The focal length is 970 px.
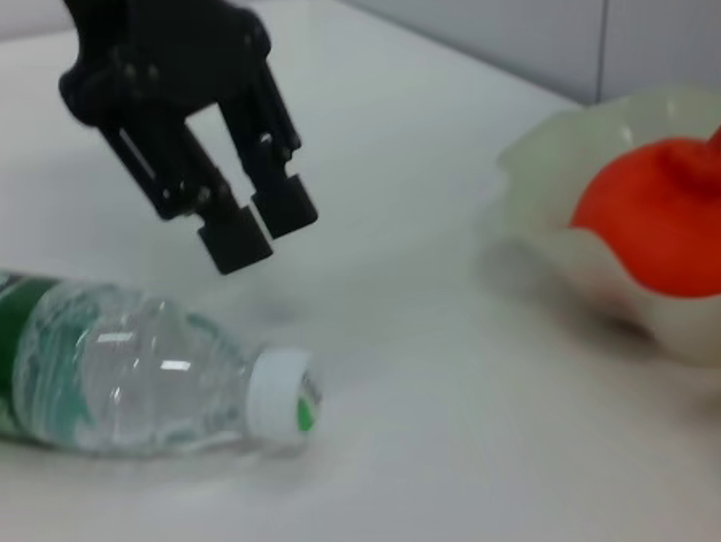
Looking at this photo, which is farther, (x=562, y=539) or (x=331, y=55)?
(x=331, y=55)

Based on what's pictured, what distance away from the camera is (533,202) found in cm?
43.2

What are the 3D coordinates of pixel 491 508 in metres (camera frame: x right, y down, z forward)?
(0.043, 0.079, 0.327)

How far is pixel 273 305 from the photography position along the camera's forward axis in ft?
1.457

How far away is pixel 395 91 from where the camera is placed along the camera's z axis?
0.691 m

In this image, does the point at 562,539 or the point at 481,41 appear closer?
the point at 562,539

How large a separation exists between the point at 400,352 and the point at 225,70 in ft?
0.463

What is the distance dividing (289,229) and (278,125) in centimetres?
4.2

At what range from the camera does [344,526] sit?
321mm

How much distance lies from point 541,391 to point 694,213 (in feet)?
0.312

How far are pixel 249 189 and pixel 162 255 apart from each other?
0.084 m

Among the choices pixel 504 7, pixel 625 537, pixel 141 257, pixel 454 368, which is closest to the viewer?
pixel 625 537

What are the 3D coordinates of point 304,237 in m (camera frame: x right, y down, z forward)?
(-0.029, -0.017, 0.501)

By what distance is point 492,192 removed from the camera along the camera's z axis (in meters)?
0.542

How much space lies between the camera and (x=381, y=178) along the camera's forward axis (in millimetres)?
564

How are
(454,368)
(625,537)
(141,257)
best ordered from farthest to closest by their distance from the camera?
(141,257) → (454,368) → (625,537)

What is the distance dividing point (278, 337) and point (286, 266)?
0.213 ft

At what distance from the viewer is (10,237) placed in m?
0.512

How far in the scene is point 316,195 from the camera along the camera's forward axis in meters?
0.545

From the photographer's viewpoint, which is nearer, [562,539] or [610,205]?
[562,539]

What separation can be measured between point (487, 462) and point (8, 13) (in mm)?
662

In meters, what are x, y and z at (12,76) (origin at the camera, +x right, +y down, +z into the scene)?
(-0.266, -0.148, 0.746)

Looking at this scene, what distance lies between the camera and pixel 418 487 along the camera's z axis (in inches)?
13.24
